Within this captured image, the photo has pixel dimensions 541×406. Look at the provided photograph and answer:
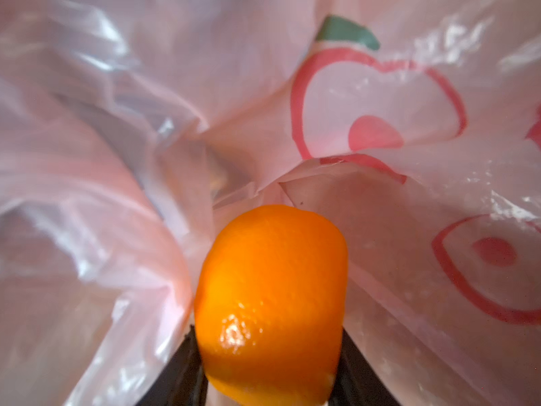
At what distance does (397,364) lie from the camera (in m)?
0.12

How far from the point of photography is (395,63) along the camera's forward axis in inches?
2.35

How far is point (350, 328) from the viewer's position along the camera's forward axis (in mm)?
143

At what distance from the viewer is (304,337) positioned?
0.07 meters

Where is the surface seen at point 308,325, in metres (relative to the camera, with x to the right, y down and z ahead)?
(0.011, 0.033, 0.067)

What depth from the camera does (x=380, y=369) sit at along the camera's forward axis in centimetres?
12.9

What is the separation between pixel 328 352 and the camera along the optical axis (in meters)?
0.07

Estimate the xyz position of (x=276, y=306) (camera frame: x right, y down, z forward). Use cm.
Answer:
(0.2, 2.9, 6.8)

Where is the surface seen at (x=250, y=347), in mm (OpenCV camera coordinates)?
(-6, 39, 66)

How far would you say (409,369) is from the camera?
0.398 ft

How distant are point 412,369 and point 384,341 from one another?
16 millimetres

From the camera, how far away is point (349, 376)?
0.228 feet

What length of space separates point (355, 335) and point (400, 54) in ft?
0.46

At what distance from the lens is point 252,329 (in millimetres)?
67
